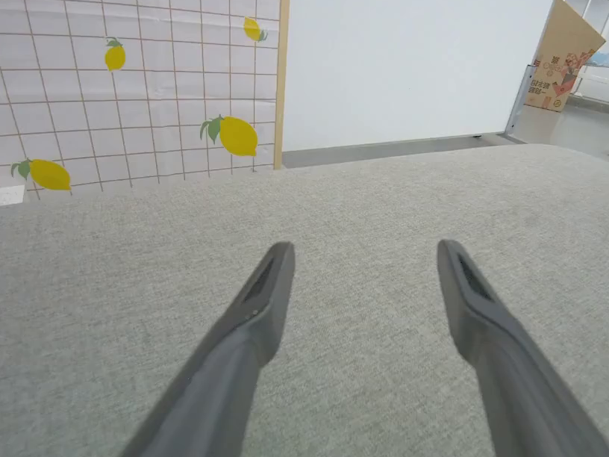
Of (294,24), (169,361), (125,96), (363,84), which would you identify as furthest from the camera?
(363,84)

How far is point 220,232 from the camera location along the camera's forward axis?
221mm

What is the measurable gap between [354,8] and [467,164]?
0.759m

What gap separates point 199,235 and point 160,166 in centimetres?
59.2

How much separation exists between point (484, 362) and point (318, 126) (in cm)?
105.2

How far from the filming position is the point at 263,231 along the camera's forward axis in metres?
0.224

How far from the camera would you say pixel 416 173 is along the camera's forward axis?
12.98 inches

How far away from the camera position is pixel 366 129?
115.8 cm

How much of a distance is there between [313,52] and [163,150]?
476 millimetres

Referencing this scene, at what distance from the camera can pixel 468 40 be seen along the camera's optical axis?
115.1cm

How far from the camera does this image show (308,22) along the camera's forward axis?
900mm

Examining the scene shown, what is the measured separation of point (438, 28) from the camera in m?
1.075

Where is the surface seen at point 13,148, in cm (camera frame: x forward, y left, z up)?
(63.0, 46.7, 12.9)

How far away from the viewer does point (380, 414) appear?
0.128 m

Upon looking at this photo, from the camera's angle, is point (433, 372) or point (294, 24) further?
point (294, 24)

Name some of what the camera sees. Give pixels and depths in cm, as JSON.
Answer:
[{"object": "tiled lemon-print panel", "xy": [76, 76], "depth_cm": 61.4}, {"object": "cardboard box", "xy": [562, 57], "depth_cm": 205.1}]

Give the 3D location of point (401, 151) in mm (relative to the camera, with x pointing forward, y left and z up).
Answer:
(1274, -346, 278)

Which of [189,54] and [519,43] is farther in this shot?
[519,43]
